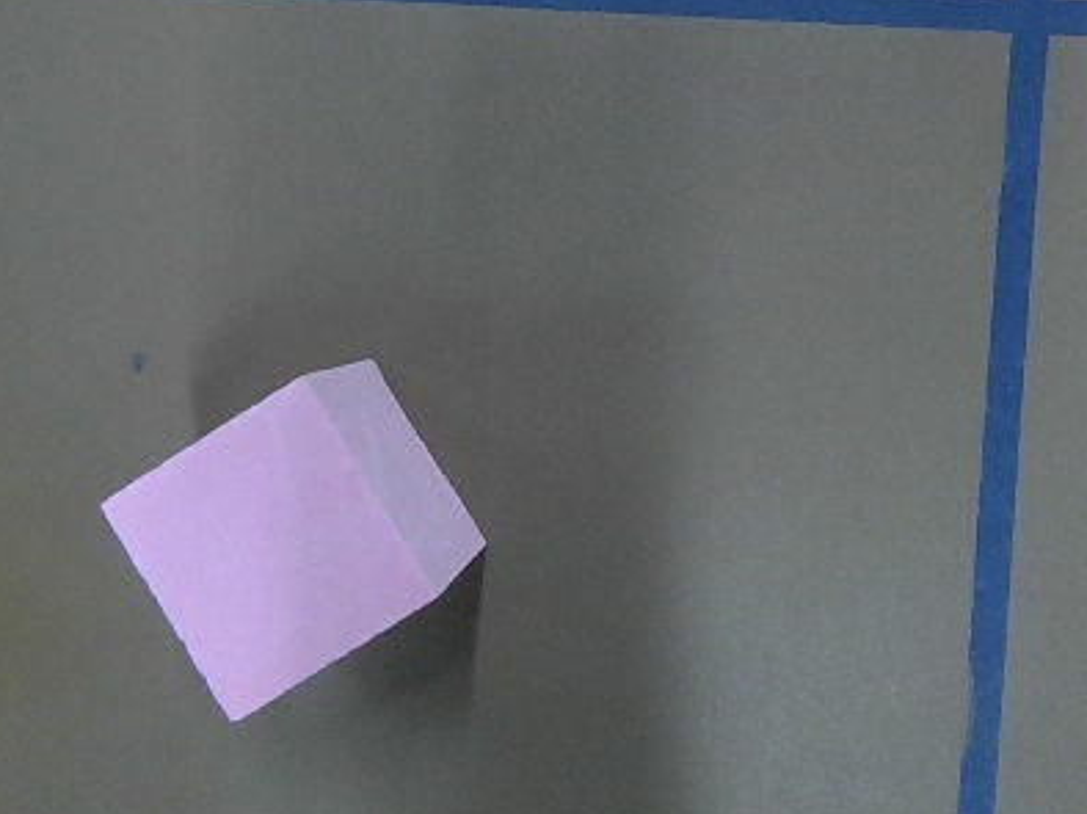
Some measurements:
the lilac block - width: 0.078 m
